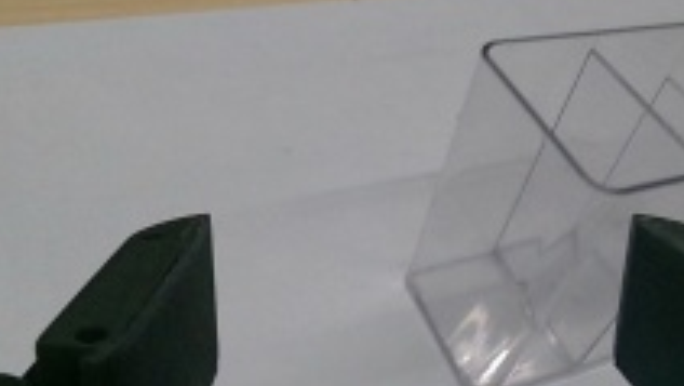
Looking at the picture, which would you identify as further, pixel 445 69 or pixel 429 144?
pixel 445 69

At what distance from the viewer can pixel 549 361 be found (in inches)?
8.86

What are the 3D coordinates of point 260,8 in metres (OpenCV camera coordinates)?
(-0.042, -0.097, 0.382)

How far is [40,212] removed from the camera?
262mm

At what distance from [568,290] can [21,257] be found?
18.3 cm

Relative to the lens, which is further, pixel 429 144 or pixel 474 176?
pixel 429 144

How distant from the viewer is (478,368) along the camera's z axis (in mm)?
229

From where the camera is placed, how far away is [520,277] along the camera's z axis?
0.639ft

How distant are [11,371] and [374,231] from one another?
137 mm

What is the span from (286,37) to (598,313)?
22.1cm

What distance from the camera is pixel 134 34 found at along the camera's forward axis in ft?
1.144

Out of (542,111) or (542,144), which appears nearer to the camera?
(542,144)

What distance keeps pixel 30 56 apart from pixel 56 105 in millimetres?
37

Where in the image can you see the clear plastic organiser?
(630, 196)

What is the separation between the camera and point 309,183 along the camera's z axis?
29.4cm

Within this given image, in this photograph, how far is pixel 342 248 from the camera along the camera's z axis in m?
0.271

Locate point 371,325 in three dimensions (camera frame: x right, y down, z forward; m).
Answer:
(0.011, 0.047, 0.246)

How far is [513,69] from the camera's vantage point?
0.673ft
